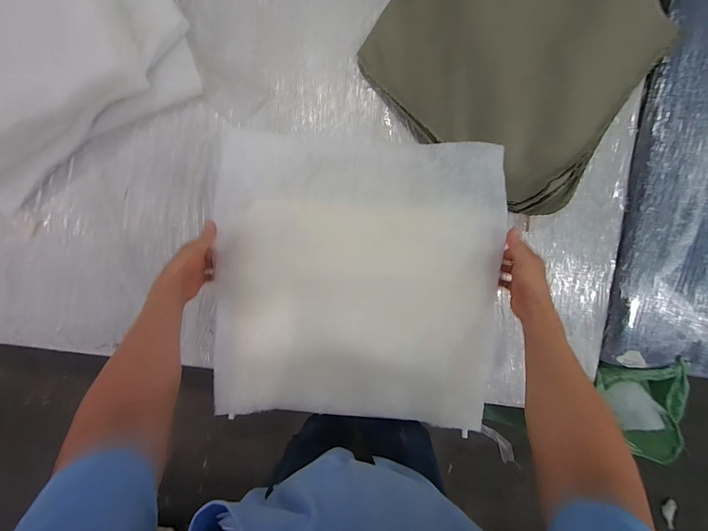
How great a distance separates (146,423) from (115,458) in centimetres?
7.5

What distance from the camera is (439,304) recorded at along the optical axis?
58.8cm

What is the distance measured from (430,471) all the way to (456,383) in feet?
0.533

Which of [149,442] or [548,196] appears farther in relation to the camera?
[548,196]

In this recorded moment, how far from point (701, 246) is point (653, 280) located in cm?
10.6

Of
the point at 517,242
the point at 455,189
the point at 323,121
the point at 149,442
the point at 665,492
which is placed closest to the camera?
the point at 149,442

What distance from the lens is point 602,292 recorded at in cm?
64.6

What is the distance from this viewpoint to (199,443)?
4.411 ft

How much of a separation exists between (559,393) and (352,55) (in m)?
0.669

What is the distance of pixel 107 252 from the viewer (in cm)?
67.7

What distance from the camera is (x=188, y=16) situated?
625mm

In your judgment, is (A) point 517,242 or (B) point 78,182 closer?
(A) point 517,242

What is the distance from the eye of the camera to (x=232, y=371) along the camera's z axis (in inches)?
23.95

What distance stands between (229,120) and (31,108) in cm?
31.5

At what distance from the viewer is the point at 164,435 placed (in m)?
0.398

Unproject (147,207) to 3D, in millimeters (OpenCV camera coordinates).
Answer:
(-428, -119, 674)

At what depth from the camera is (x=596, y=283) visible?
64.3 cm

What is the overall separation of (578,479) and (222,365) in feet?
1.821

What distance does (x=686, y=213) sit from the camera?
0.611m

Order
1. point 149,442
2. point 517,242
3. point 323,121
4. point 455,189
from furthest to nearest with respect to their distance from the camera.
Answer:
1. point 323,121
2. point 455,189
3. point 517,242
4. point 149,442

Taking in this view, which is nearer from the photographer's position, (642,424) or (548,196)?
(548,196)

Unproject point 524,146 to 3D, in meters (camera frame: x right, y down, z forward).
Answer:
(0.293, -0.205, 0.561)

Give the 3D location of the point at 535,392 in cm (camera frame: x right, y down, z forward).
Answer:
(24.7, 17.3, 44.2)
